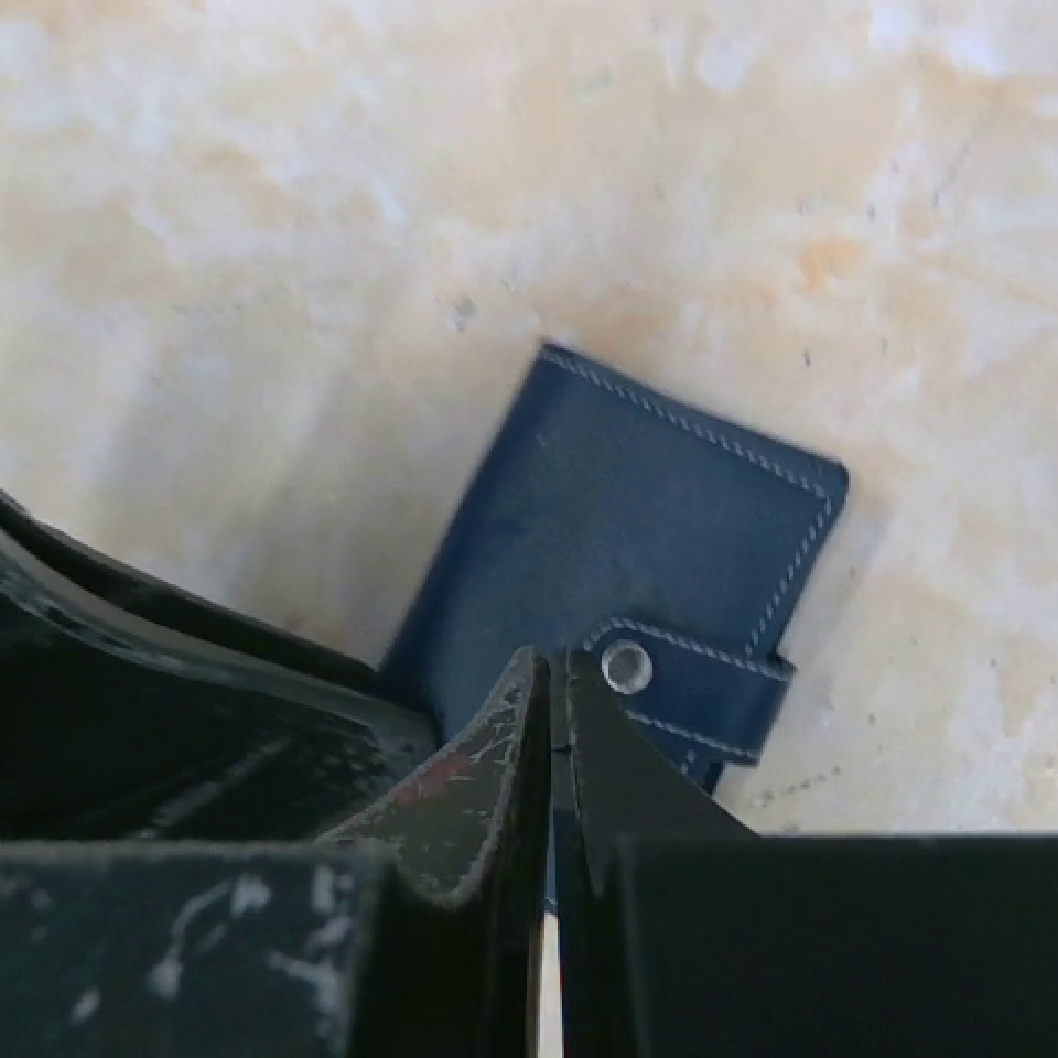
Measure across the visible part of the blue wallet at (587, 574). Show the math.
True span ~ 7.9 cm
Opposite edges: (454, 518), (777, 654)
Span in the image = sqrt((777 - 454)**2 + (654 - 518)**2) = 350 px
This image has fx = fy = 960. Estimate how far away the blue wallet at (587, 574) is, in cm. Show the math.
Distance = focal length * true span / span in the image = 960 * 7.9 / 350 = 21.7 cm
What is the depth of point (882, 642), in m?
0.201
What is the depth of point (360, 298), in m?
0.236
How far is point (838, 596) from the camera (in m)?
0.204
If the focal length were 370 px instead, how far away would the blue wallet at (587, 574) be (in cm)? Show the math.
Distance = focal length * true span / span in the image = 370 * 7.9 / 350 = 8.4 cm
